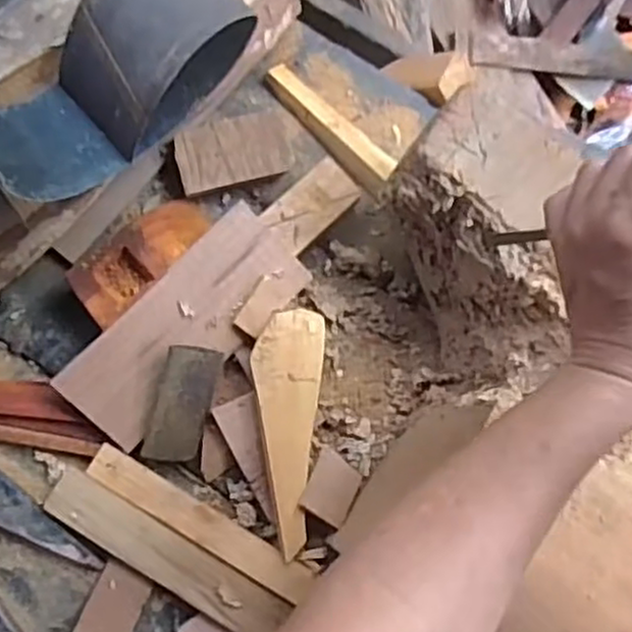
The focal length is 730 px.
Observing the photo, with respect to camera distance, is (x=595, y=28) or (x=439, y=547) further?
(x=595, y=28)

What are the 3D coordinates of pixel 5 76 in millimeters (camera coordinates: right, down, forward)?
(-242, -186, 546)

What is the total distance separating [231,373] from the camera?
0.619 m

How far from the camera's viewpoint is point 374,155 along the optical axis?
0.684 meters

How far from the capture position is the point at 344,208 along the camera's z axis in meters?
0.644

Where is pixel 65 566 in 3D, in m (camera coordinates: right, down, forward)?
(-0.206, 0.206, 0.587)

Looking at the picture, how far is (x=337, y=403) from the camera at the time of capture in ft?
2.109

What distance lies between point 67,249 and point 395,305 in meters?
0.293

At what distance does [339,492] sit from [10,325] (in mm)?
312

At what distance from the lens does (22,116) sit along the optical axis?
0.548 meters

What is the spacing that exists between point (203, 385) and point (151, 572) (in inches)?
6.13

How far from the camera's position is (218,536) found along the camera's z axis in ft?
1.917

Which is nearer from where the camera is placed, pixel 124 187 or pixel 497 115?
pixel 497 115

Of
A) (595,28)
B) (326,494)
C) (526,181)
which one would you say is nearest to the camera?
(526,181)

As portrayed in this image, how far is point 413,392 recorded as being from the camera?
0.640 meters

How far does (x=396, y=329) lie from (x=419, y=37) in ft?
2.114

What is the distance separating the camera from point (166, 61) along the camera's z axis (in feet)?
1.658

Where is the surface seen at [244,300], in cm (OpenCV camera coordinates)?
(-6.0, -1.3, 60.0)

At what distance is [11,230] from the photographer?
1.859 feet

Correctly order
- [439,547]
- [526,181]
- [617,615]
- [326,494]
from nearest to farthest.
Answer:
[439,547], [617,615], [526,181], [326,494]

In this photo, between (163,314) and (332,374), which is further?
(332,374)

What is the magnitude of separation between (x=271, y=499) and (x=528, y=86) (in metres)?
0.945

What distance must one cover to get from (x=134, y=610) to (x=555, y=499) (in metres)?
0.383
